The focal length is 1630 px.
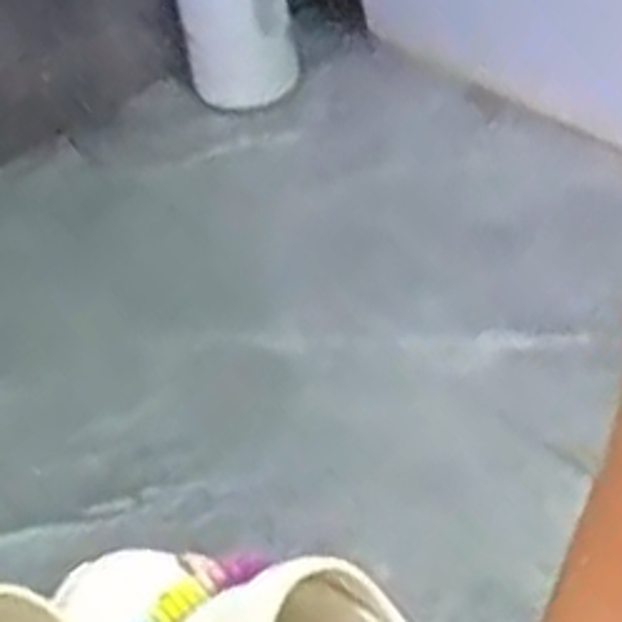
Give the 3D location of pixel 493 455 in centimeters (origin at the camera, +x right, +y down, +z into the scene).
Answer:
(9.8, 7.8, 87.2)

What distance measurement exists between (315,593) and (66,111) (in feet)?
1.962

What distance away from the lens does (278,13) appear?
113.5cm

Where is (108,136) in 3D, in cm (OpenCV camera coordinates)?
(-14.2, -12.3, 117.4)

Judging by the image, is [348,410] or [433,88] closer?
[348,410]

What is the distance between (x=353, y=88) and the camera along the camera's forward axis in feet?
3.886

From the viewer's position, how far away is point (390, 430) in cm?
90.1

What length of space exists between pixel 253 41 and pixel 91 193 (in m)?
0.153

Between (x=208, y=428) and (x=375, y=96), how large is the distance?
34.4cm

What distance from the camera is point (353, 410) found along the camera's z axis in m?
0.924

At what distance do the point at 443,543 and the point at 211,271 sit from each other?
302 millimetres

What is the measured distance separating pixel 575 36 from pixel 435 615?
0.520 m

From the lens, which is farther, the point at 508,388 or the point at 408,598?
the point at 508,388

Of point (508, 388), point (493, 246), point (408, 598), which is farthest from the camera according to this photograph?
point (493, 246)

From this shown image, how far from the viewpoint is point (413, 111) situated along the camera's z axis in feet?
3.762

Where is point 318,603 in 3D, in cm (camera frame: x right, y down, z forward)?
(0.3, 11.4, 62.9)

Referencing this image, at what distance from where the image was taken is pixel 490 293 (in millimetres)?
972

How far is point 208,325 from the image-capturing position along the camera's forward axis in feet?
3.327

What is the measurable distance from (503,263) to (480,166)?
0.123 meters

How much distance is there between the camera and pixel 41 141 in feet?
3.758

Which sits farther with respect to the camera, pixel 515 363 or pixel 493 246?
pixel 493 246

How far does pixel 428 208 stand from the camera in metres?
1.075

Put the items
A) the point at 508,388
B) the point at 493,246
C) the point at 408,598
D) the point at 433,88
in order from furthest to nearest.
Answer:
1. the point at 433,88
2. the point at 493,246
3. the point at 508,388
4. the point at 408,598
